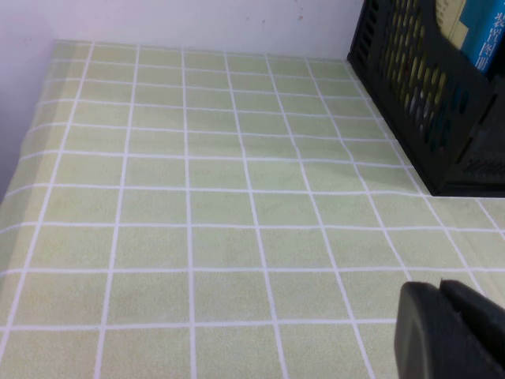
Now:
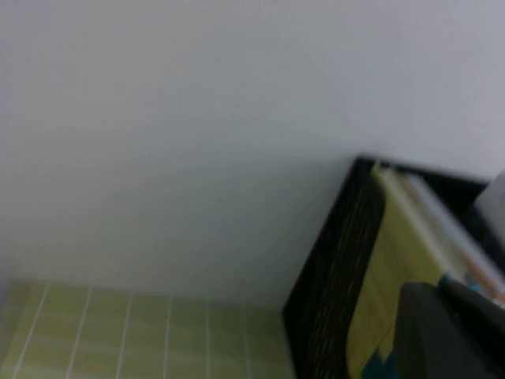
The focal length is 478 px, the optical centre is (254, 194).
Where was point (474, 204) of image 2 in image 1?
out of view
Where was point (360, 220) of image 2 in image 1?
out of view
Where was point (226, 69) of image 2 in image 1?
out of view
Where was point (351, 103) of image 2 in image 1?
out of view
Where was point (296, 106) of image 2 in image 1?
out of view
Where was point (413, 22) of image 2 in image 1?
out of view
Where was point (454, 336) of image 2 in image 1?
on the gripper
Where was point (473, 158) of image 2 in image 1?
out of view
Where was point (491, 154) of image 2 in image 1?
out of view
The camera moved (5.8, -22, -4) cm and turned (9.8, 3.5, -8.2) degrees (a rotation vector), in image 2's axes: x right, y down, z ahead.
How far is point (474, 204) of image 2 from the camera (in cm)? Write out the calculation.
In image 1: out of view, so can't triangulate
Depth by eye ≈ 48.8 cm
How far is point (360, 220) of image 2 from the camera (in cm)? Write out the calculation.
In image 1: out of view, so can't triangulate
Depth by eye ≈ 46.6 cm
